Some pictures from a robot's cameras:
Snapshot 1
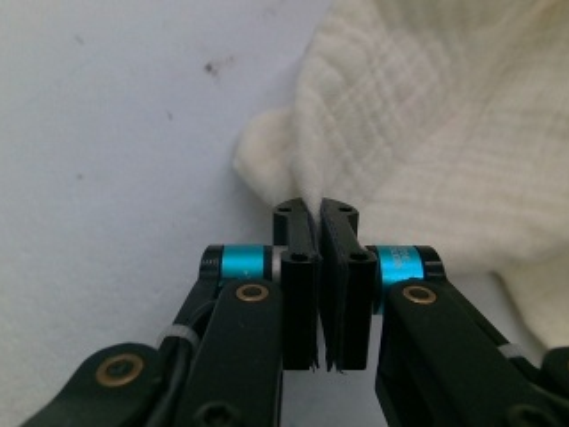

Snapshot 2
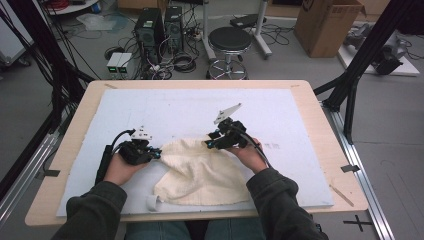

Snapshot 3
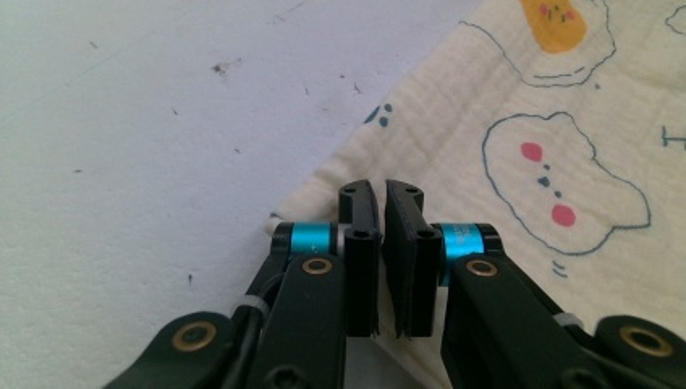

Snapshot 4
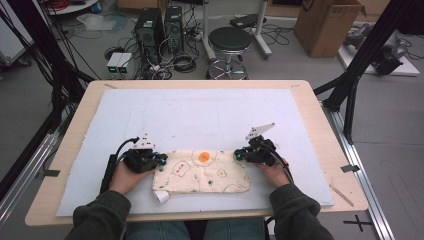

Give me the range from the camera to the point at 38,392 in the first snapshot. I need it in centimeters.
10.5 cm
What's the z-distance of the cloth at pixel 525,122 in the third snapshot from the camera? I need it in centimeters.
14.2 cm
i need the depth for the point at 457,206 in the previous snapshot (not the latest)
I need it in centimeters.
10.5 cm
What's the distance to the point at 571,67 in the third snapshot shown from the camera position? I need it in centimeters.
16.0 cm
